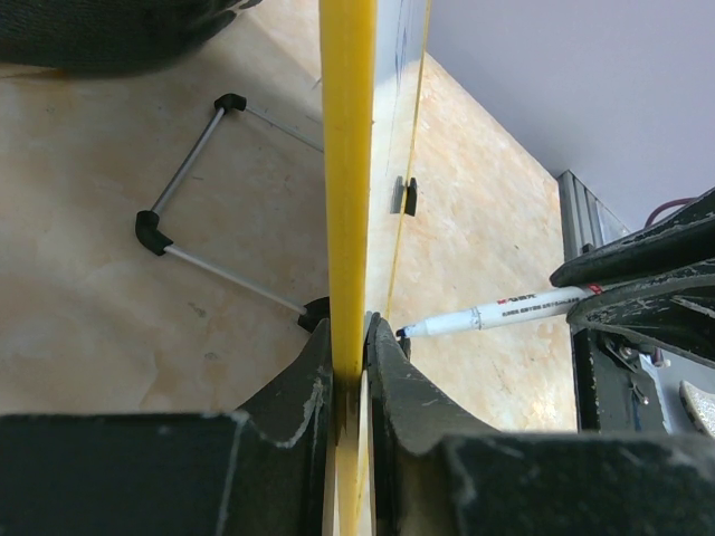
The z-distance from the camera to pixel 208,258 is 11 in.
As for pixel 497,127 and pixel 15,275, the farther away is pixel 497,127.
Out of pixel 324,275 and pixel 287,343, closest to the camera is pixel 287,343.
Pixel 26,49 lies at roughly 10 in from the camera.
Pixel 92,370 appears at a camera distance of 8 in.
